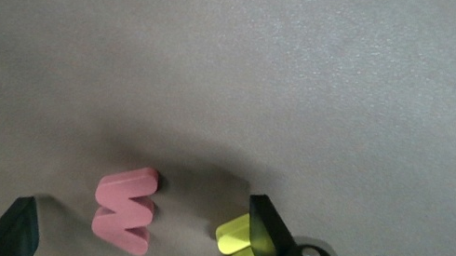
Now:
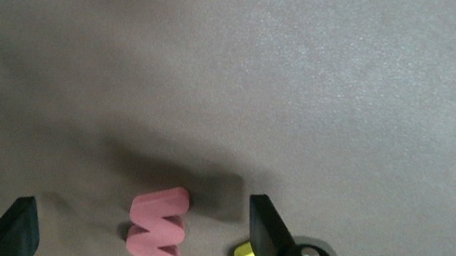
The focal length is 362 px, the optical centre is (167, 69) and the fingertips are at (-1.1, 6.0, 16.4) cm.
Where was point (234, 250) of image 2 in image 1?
[211, 233]
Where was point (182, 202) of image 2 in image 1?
[150, 182]
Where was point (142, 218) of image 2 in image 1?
[109, 199]
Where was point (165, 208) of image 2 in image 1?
[132, 189]
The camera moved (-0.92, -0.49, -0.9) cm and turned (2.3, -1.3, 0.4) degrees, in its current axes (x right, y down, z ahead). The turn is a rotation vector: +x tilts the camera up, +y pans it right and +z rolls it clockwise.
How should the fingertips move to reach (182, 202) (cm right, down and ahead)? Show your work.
Match in image 1: (150, 182)
Lens distortion: small
With the camera's turn undone = (150, 182) rotated by (-2.3, 1.3, -0.4) degrees = (159, 198)
Parallax in x = 159 - 182 = -23 px
Pixels from centre = 159 - 167 = -8 px
Depth = (focal length · move right - pixels from centre · move ahead) / parallax = (362 · (-0.92) - (-8) · (-0.9)) / (-23) = (-333.04 - 7.2) / (-23) = -340.24 / (-23) = 14.8 cm
Right of the camera = (x - centre x) · depth / focal length = (182 - 167) · 14.8 / 362 = 0.6 cm
Down from the camera = (y - centre y) · depth / focal length = (202 - 69) · 14.8 / 362 = 5.4 cm
From the fingertips = (right, down, depth) - fingertips = (0.6, 5.4, 14.8) - (-1.1, 6.0, 16.4) = (1.7, -0.6, -1.6) cm
Is that point where the fingertips would close? yes
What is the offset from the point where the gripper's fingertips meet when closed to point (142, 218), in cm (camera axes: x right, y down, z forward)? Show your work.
Match in image 1: (109, 199)
Lens distortion: small
With the camera's turn undone = (109, 199) rotated by (-2.3, 1.3, -0.4) degrees = (118, 216)
Parallax in x = 118 - 142 = -24 px
Pixels from centre = 118 - 167 = -49 px
Depth = (focal length · move right - pixels from centre · move ahead) / parallax = (362 · (-0.92) - (-49) · (-0.9)) / (-24) = (-333.04 - 44.1) / (-24) = -377.14 / (-24) = 15.7 cm
Right of the camera = (x - centre x) · depth / focal length = (142 - 167) · 15.7 / 362 = -1.1 cm
Down from the camera = (y - centre y) · depth / focal length = (218 - 69) · 15.7 / 362 = 6.5 cm
From the fingertips = (right, down, depth) - fingertips = (-1.1, 6.5, 15.7) - (-1.1, 6.0, 16.4) = (0.0, 0.5, -0.7) cm
Is that point where the fingertips would close? yes
